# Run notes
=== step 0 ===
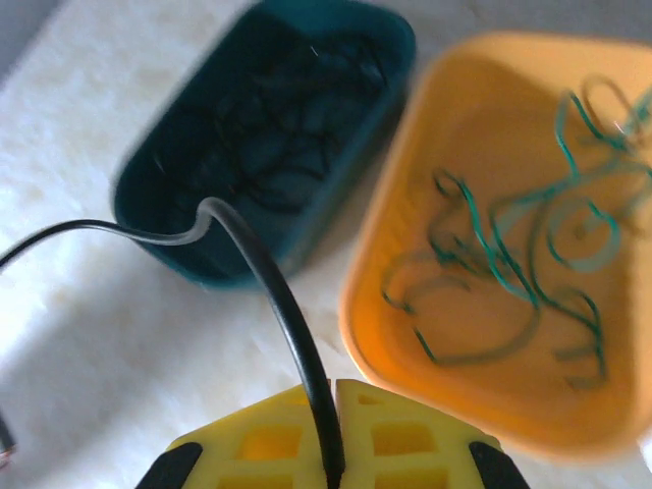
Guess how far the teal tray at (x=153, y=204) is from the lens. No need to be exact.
332 millimetres
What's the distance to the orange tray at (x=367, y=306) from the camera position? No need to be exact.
257 millimetres
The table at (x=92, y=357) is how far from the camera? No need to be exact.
338 millimetres
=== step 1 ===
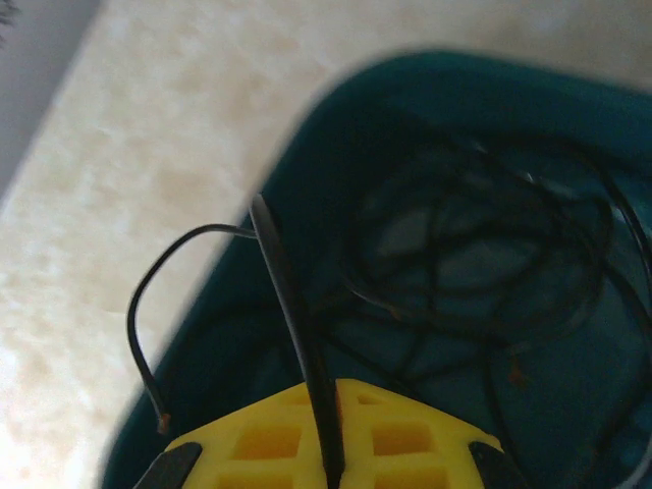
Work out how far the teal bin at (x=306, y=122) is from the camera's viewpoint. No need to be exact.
165 millimetres
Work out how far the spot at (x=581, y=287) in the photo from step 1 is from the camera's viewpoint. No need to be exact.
162 millimetres
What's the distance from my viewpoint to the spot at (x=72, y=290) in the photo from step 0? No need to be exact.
366 millimetres
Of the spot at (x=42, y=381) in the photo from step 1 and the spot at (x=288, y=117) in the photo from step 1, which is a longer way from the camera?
the spot at (x=42, y=381) in the photo from step 1
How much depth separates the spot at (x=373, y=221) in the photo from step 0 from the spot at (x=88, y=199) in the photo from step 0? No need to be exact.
155 millimetres
